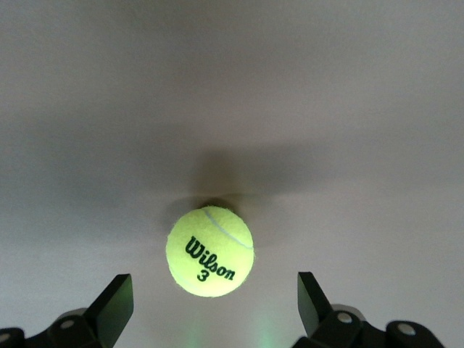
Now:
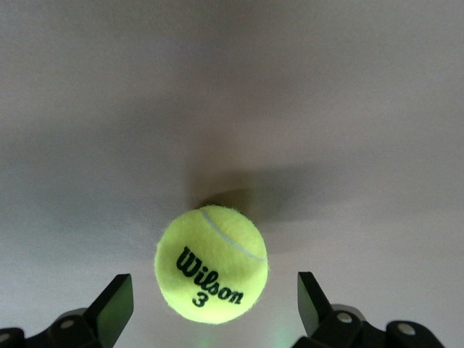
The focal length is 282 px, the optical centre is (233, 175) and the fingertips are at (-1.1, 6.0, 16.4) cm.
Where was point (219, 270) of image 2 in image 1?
[218, 253]
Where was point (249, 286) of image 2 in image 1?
[240, 267]
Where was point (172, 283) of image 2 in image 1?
[181, 263]
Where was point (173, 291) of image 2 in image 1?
[181, 269]
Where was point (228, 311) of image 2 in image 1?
[223, 285]
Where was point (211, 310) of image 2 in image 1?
[210, 284]
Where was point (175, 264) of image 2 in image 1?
[184, 249]
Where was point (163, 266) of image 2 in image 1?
[174, 251]
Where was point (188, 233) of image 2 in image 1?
[194, 226]
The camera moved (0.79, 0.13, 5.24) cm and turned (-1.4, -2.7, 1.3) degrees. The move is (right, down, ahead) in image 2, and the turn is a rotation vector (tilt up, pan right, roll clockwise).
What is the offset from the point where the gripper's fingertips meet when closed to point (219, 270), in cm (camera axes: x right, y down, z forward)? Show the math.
Same point in image 1: (218, 253)
Lens distortion: small
Without the rotation = (218, 253) rotated by (1.4, 2.7, -1.3) degrees = (233, 246)
Shift in y = 246 - 270 = -24 px
Pixels from centre = 246 - 175 = 71 px
Depth = (focal length × move down - pixels from centre × move ahead) / shift = (282 × 0.13 - 71 × 5.24) / (-24) = (36.66 - 372.04) / (-24) = -335.38 / (-24) = 14.0 cm
Right of the camera = (x - centre x) × depth / focal length = (219 - 233) × 14.0 / 282 = -0.7 cm
Down from the camera = (y - centre y) × depth / focal length = (270 - 175) × 14.0 / 282 = 4.7 cm
Offset = (right, down, depth) - fingertips = (-0.7, 4.7, 14.0) - (-1.1, 6.0, 16.4) = (0.4, -1.3, -2.4) cm
Between the fingers? maybe
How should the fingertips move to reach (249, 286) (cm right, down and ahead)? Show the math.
Same point in image 1: (240, 267)
Lens distortion: small
Without the rotation = (240, 267) rotated by (1.4, 2.7, -1.3) degrees = (255, 259)
Shift in y = 259 - 286 = -27 px
Pixels from centre = 259 - 175 = 84 px
Depth = (focal length × move down - pixels from centre × move ahead) / shift = (282 × 0.13 - 84 × 5.24) / (-27) = (36.66 - 440.16) / (-27) = -403.5 / (-27) = 14.9 cm
Right of the camera = (x - centre x) × depth / focal length = (249 - 233) × 14.9 / 282 = 0.8 cm
Down from the camera = (y - centre y) × depth / focal length = (286 - 175) × 14.9 / 282 = 5.9 cm
Offset = (right, down, depth) - fingertips = (0.8, 5.9, 14.9) - (-1.1, 6.0, 16.4) = (1.9, -0.1, -1.5) cm
Between the fingers? yes
